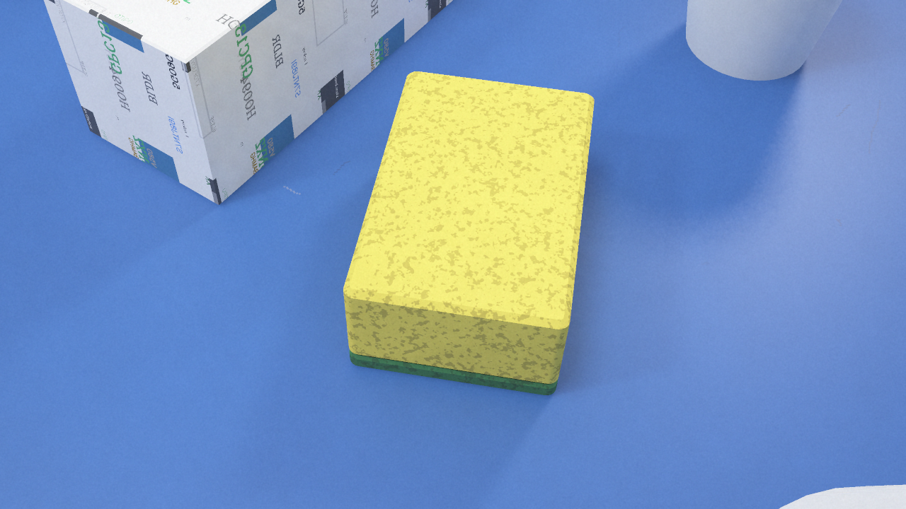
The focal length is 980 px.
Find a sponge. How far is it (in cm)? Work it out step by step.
Position in the image: (472, 235)
Edges: (366, 213), (578, 246)
Size in the image = sqrt((578 - 366)^2 + (246 - 213)^2) = 215 px
Physical size: about 6.8 cm
Distance = focal length * physical size / size in the image = 980 * 6.8 / 215 = 31.0 cm
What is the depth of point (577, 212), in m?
0.314
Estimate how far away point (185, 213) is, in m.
0.362
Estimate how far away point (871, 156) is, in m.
0.391
